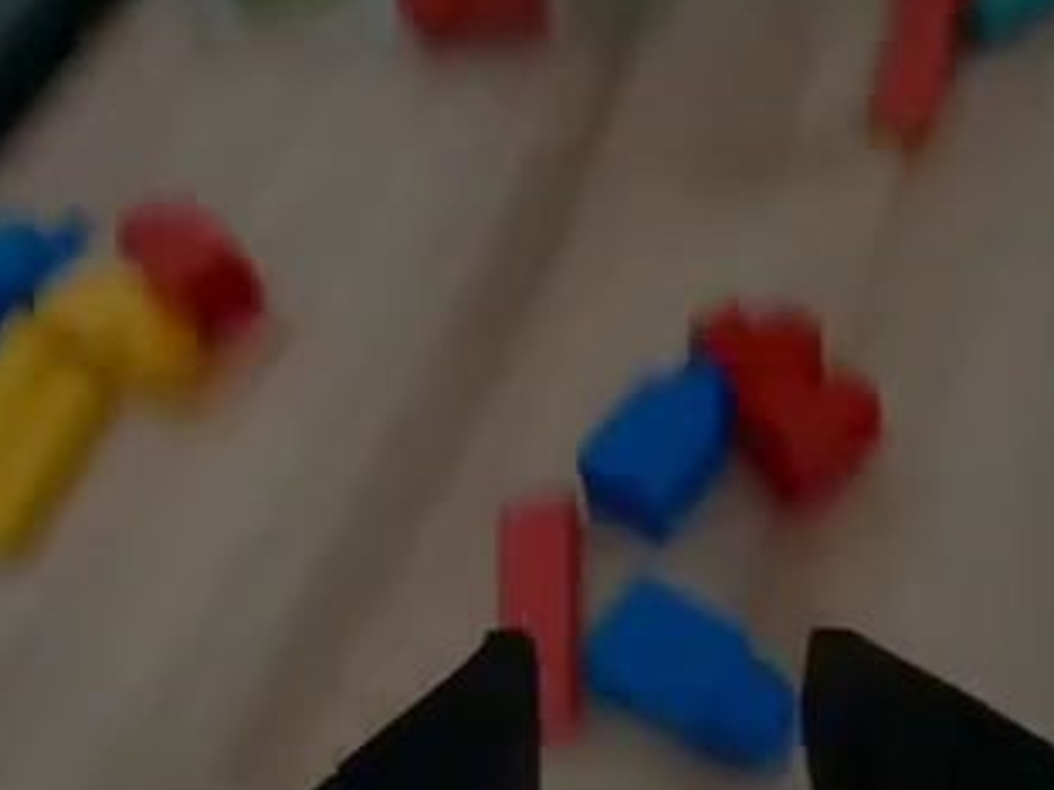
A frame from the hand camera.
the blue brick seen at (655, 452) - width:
3.7 cm
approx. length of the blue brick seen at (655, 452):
6.1 cm
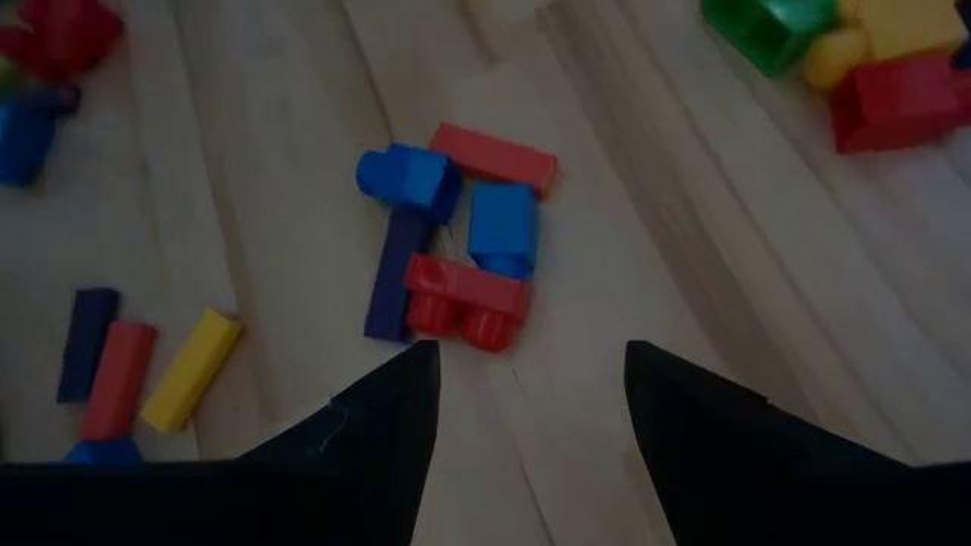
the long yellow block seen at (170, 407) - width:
2.5 cm
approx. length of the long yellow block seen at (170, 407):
7.6 cm
